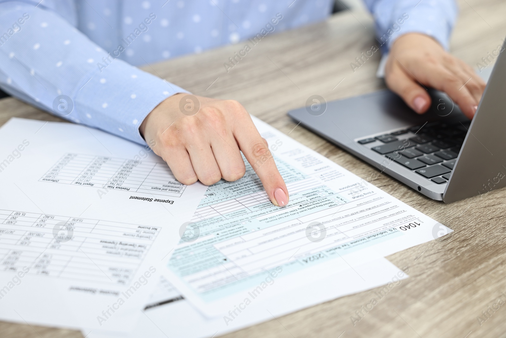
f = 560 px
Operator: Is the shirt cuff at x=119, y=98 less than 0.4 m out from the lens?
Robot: no
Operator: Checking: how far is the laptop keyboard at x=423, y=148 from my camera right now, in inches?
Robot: roughly 20.5 in
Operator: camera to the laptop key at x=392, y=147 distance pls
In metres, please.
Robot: roughly 0.525 m
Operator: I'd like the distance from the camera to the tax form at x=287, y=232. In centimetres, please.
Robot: roughly 43.0 cm
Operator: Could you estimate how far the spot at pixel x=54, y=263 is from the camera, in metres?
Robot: roughly 0.399 m
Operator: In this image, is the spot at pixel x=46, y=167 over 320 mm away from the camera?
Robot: yes
